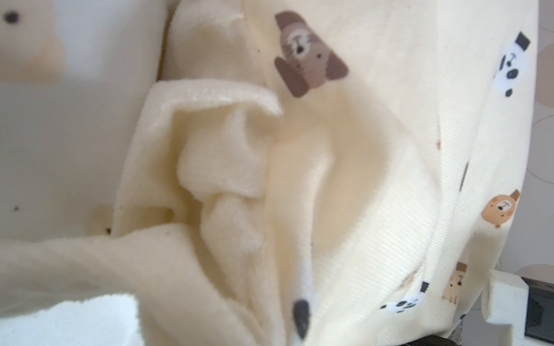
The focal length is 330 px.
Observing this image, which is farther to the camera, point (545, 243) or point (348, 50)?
point (545, 243)

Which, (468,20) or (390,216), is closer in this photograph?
(390,216)

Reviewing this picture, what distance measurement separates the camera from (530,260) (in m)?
0.594

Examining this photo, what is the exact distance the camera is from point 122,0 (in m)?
0.102

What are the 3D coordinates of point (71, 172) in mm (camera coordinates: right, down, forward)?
(-68, 0, 103)

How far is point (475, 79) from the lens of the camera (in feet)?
0.582

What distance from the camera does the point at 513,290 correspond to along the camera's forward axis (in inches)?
9.29

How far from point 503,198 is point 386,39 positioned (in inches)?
8.30

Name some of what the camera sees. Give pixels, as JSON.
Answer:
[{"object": "cream-yellow ruffle", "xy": [217, 176]}]

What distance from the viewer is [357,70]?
0.346 feet

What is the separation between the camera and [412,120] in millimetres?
121

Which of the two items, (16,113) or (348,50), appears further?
(348,50)

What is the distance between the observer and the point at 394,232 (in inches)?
4.08

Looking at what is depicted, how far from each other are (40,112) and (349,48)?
0.312ft

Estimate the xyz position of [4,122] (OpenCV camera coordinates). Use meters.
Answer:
(-0.075, -0.013, 0.083)

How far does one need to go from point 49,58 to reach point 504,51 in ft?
0.793

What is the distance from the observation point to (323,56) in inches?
3.88

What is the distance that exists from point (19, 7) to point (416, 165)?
118 millimetres
